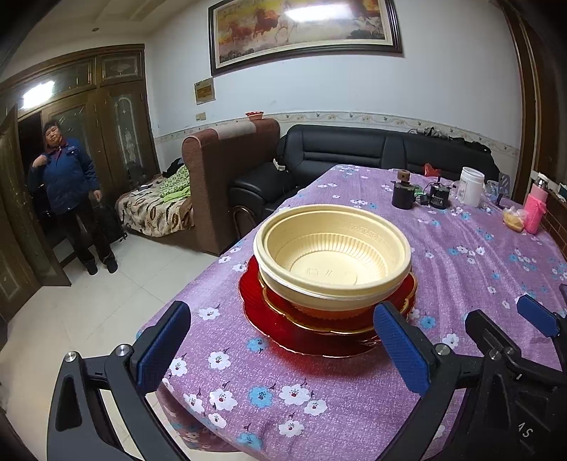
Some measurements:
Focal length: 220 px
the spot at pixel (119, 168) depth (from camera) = 226.4 centimetres
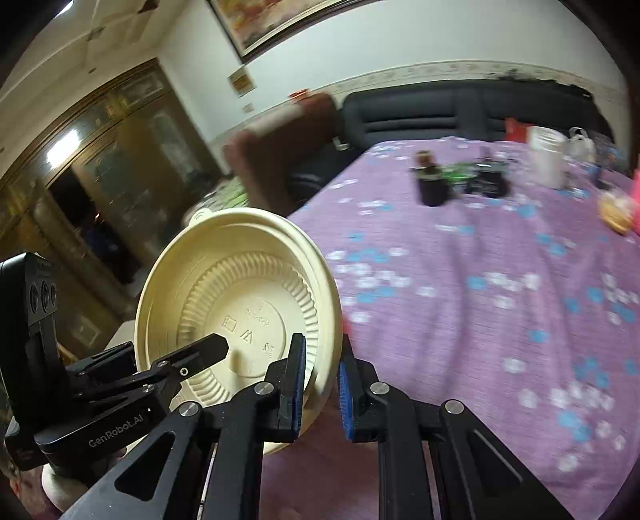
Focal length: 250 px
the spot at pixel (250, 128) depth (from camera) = 120.7 centimetres
